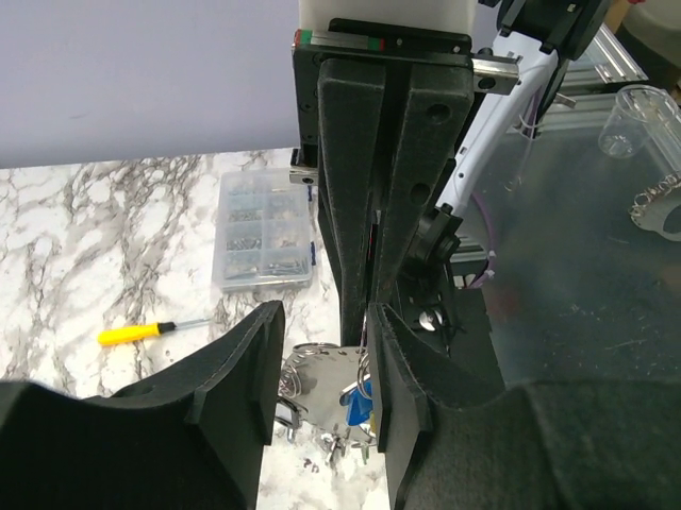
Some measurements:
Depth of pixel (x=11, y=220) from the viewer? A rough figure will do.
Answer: 671 millimeters
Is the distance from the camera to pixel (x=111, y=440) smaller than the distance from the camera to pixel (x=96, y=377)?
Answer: yes
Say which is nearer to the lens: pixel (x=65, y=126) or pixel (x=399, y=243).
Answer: pixel (x=399, y=243)
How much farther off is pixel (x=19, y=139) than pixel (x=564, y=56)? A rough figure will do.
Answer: 302 millimeters
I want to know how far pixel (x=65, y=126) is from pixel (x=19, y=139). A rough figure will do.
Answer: 92 millimeters
